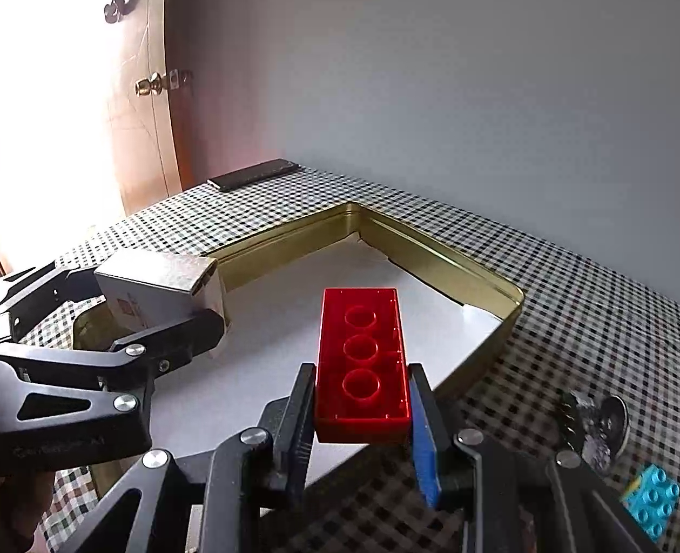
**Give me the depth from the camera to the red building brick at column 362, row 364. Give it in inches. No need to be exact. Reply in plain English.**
From the viewpoint of this photo, the red building brick at column 362, row 364 is 4 in away.

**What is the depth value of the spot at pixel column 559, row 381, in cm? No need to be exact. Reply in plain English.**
The spot at pixel column 559, row 381 sits 20 cm from the camera.

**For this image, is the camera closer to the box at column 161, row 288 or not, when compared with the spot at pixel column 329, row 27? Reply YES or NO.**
YES

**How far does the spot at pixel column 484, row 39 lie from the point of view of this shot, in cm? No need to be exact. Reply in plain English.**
The spot at pixel column 484, row 39 is at a depth of 32 cm.

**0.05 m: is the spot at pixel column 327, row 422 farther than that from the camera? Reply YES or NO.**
YES

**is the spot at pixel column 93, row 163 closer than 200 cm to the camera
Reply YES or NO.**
YES

